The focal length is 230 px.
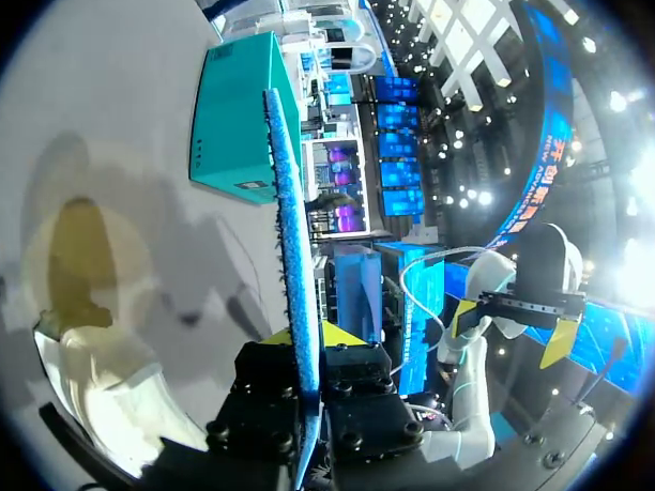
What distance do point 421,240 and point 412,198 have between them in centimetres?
123.3

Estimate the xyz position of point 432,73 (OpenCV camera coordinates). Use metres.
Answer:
(3.275, -5.251, 4.878)

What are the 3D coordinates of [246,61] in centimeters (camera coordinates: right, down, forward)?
(-14.1, -32.3, 28.1)

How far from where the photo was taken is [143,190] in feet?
0.656

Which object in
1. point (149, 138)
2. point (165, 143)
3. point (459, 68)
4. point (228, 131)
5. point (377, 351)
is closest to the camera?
point (377, 351)

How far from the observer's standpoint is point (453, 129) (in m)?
5.002

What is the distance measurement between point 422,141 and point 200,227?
7150 millimetres

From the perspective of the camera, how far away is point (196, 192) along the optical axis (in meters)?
0.323

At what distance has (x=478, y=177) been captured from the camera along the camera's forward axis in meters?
4.450

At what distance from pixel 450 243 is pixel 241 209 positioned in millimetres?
6367

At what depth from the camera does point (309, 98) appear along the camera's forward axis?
5122 mm

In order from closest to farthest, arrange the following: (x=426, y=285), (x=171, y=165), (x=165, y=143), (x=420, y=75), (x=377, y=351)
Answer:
1. (x=377, y=351)
2. (x=165, y=143)
3. (x=171, y=165)
4. (x=426, y=285)
5. (x=420, y=75)

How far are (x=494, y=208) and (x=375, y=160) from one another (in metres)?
3.568

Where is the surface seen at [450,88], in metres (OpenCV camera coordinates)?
(3.251, -4.098, 4.224)

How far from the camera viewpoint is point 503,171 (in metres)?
3.640

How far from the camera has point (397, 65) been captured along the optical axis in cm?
534.6

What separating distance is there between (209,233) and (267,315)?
1.209 ft

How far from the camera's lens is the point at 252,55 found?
0.279 meters

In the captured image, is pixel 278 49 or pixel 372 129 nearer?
pixel 278 49

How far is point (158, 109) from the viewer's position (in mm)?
201

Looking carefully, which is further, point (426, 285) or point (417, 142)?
point (417, 142)

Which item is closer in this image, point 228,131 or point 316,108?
point 228,131

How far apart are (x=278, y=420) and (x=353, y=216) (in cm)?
621.6
